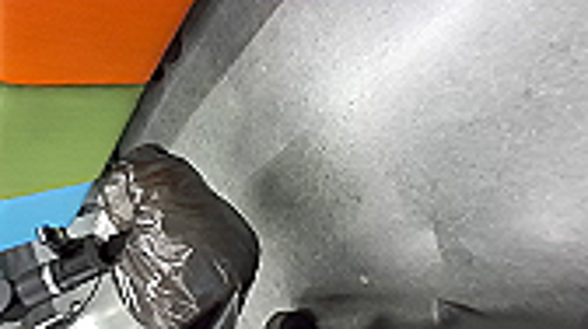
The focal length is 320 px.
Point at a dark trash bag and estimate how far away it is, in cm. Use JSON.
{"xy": [183, 271], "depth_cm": 48.5}
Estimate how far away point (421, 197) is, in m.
0.55
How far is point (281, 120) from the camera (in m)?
0.71
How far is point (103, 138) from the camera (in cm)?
98.9
